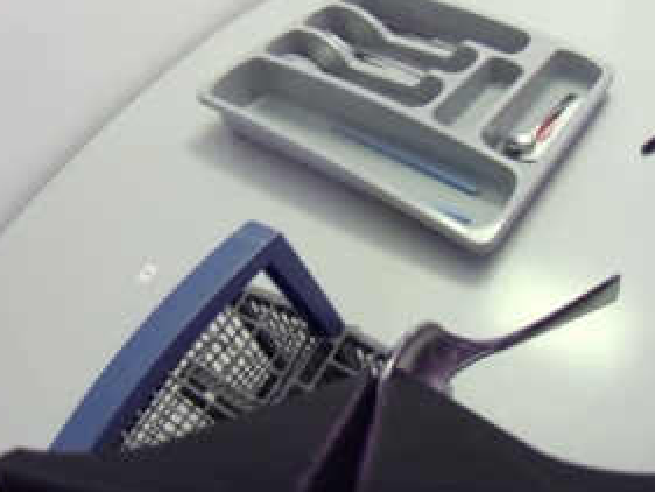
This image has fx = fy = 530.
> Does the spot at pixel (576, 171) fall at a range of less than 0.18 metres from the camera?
no
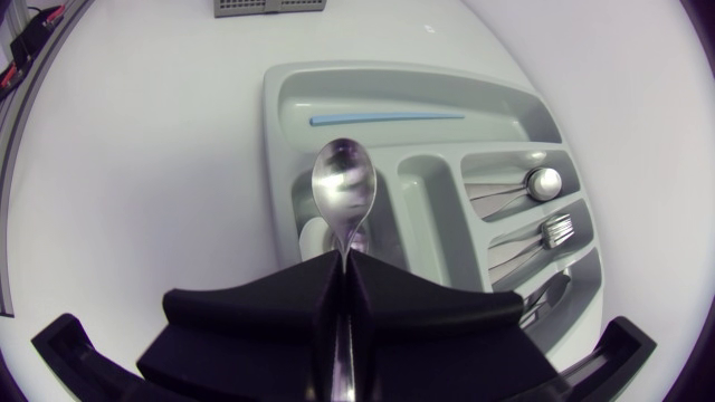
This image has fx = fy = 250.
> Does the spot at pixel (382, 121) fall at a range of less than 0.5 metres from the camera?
yes
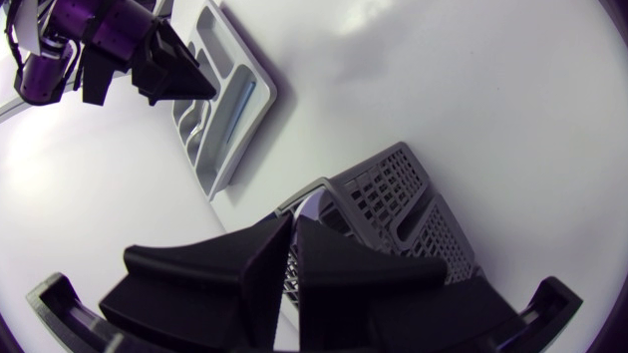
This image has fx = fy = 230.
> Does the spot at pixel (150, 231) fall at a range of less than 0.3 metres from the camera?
no
